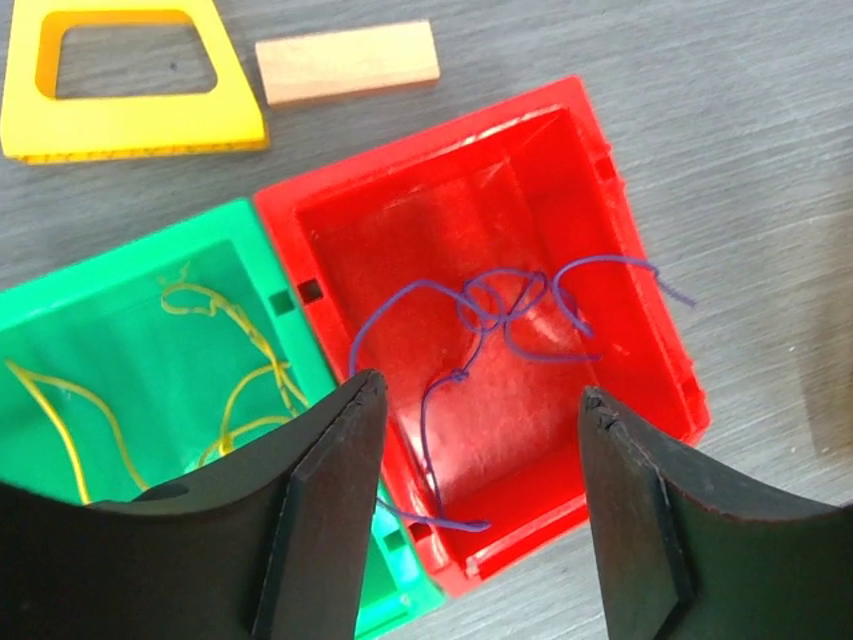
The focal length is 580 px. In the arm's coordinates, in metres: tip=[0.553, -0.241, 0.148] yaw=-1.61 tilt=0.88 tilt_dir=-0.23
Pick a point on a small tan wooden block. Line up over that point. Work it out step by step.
Small tan wooden block: at (377, 59)
Spot straight below the gripper: (426, 358)
Offset right in the picture ~ -0.023 m
Offset up in the picture ~ 0.130 m
Picture right, in the arm's axes = (cos(yaw), sin(yaw)) = (cos(-1.61), sin(-1.61)) = (-0.039, -0.999)
Picture up, in the arm's axes = (-sin(yaw), cos(yaw)) = (0.999, -0.039)
Move = offset right * picture right + offset up * picture up = -0.023 * (-0.039, -0.999) + 0.130 * (0.999, -0.039) = (0.131, 0.018) m
Target = tip + move = (0.553, -0.241) + (0.131, 0.018) = (0.684, -0.223) m
Distance to move = sqrt(0.131**2 + 0.018**2) = 0.132 m
Lined up before moving (within 0.02 m)? 0.132 >= 0.02, so no
